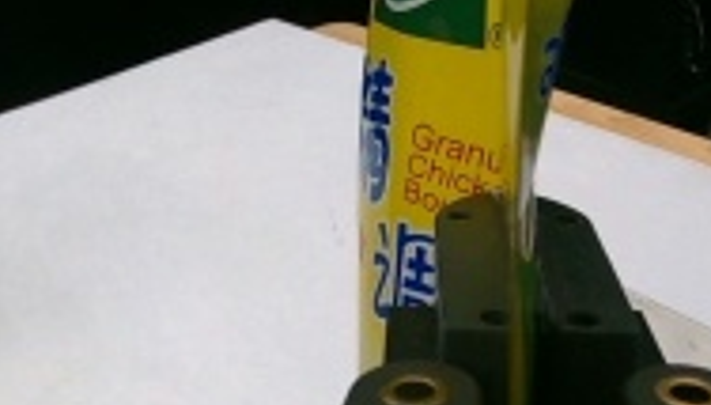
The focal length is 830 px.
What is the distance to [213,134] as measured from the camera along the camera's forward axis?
0.57 m

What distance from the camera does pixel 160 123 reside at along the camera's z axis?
1.954ft

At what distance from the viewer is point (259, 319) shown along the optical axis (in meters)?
0.39

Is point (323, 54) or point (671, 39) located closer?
point (323, 54)

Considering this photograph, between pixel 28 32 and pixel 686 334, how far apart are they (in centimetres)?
91.9

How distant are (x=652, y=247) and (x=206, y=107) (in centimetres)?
34.4

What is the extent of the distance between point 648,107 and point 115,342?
146.0cm

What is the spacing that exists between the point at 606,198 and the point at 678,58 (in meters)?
1.36

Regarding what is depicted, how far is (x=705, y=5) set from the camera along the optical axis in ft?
5.73

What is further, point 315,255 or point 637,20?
point 637,20

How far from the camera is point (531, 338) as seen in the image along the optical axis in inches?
3.19

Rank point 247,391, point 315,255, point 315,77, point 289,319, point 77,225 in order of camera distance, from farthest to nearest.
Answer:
point 315,77 > point 77,225 > point 315,255 > point 289,319 > point 247,391

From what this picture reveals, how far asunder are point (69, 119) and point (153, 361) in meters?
0.30

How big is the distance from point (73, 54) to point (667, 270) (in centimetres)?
83.2

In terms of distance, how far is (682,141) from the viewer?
48.9 centimetres

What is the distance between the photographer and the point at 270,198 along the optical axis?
48.4 centimetres

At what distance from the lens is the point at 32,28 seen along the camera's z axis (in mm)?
978

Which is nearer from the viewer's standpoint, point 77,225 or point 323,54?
point 77,225

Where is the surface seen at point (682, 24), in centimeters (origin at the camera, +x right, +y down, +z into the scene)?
(65.8, -35.8, 161.0)

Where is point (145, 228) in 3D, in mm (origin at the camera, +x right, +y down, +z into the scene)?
(-116, 15, 473)

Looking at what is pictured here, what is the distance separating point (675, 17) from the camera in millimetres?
1571

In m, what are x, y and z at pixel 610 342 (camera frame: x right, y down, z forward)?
(0.025, 0.014, 0.077)

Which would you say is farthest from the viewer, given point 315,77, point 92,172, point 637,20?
point 637,20
